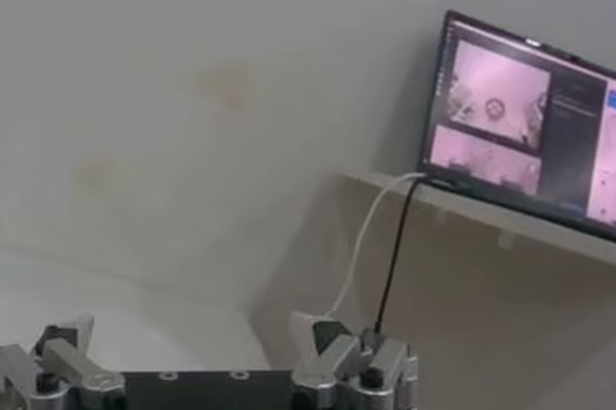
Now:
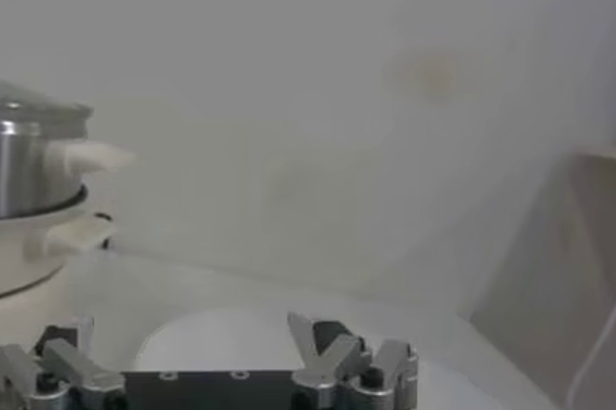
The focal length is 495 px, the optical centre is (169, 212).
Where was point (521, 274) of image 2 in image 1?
[290, 276]
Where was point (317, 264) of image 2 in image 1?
[114, 253]
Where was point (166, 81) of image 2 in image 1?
out of view
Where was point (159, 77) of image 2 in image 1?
out of view
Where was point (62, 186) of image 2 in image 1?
out of view
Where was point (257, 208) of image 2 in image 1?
[60, 193]
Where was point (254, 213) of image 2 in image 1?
[57, 197]
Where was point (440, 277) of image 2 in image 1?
[223, 274]
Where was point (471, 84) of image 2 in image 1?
[262, 102]
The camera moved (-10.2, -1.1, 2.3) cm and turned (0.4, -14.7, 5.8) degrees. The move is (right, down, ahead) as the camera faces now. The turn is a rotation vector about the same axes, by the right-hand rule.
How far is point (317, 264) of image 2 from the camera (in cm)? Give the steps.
In image 1: (114, 253)
Lens distortion: small
Corrected for the turn = (114, 253) rotated by (-0.4, 14.7, -5.8) degrees = (246, 256)
Shift in x = 246 − 317 = -71 px
Pixels from centre = 246 − 169 = 77 px
Depth = (focal length × move right − pixels from centre × move ahead) / shift = (495 × (-10.2) − 77 × 2.3) / (-71) = (-5049 − 177.1) / (-71) = -5226.1 / (-71) = 73.6 cm
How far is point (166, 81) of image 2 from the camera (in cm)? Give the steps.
In image 1: out of view, so can't triangulate
Estimated depth ≈ 71.3 cm
